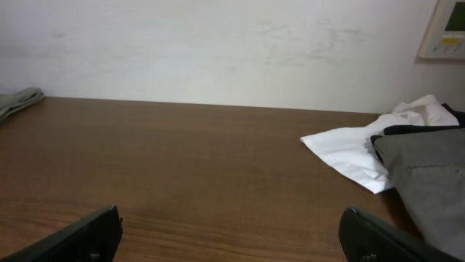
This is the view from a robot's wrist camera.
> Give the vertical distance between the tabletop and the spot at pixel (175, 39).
Its height is 169 mm.
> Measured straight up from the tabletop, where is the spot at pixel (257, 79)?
Its height is 75 mm.
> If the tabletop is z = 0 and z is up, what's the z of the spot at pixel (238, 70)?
It's 97 mm up.
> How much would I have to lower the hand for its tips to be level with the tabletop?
I'd estimate 176 mm.
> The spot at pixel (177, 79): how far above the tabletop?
It's 68 mm up.
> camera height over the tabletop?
It's 253 mm up.
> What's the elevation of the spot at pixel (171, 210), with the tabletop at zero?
It's 0 mm up.
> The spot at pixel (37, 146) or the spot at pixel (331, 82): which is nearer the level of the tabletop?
It's the spot at pixel (37, 146).
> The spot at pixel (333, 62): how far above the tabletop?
Its height is 121 mm.
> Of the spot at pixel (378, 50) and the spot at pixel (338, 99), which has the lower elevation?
The spot at pixel (338, 99) is lower.
